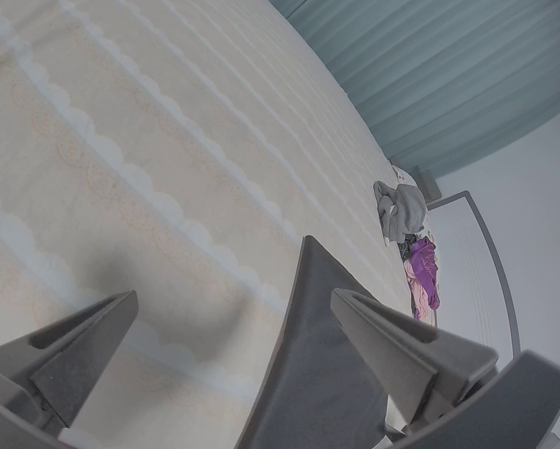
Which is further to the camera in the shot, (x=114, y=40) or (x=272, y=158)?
(x=272, y=158)

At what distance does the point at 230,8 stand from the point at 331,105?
41.3cm

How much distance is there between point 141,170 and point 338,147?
0.451 meters

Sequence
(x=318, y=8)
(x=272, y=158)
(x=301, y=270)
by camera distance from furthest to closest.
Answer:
(x=318, y=8) → (x=272, y=158) → (x=301, y=270)

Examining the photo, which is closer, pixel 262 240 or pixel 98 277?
pixel 98 277

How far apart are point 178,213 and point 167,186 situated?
2.1 centimetres

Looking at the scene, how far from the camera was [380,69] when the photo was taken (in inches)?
45.70

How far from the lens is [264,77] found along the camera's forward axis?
0.311 metres

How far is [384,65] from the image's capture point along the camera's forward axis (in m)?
1.136

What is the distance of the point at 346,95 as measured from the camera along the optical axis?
3.321 feet

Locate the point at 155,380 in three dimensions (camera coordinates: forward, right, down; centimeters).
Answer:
(9.6, -6.6, 9.4)

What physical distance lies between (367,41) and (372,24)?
0.117m

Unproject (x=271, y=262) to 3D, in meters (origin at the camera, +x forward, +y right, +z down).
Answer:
(0.197, -0.007, 0.035)

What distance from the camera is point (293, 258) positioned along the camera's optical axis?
22.5 cm

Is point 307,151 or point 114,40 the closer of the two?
point 114,40

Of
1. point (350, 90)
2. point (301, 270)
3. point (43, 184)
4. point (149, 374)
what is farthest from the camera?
point (350, 90)

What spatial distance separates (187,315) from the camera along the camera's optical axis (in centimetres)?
12.3

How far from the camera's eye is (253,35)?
1.153 feet

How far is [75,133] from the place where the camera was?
0.085 m

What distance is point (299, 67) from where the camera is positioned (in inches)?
20.36

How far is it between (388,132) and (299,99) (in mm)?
1423

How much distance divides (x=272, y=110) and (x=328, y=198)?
6.35 inches

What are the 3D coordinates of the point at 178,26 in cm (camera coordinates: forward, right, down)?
(18.0, -12.2, -25.7)
